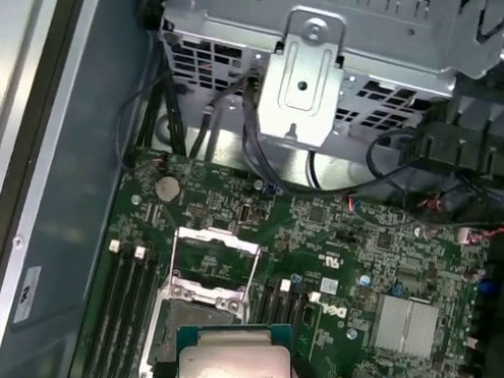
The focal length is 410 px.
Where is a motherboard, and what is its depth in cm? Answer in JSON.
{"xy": [375, 300], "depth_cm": 32.3}
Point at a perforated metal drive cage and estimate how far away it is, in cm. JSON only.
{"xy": [350, 47], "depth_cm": 25.6}
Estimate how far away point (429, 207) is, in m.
0.322
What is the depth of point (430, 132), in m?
0.257
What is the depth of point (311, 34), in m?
0.257
